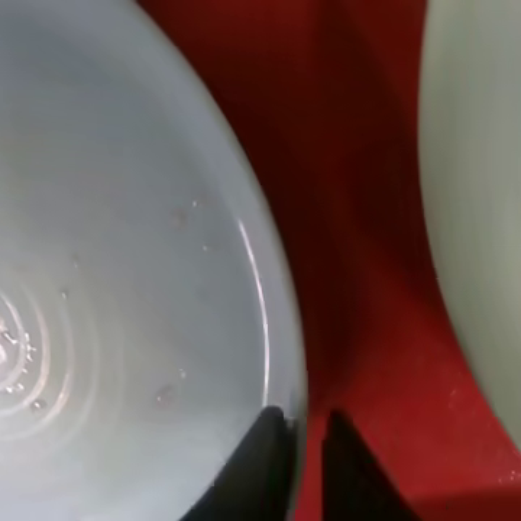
Is moving up or moving down in the wrist cam view what aims the gripper at the round mint-white plate at (61, 261)? -> up
Forward distance along the gripper's axis, fingertips to the round mint-white plate at (61, 261)? (in meters) No need to be exact. Just the number. -> 0.03
From the jaws, how far left or right is the round mint-white plate at (61, 261)? (in meters) No need to be exact. Just the number. Use signs: + is right. -> -0.06
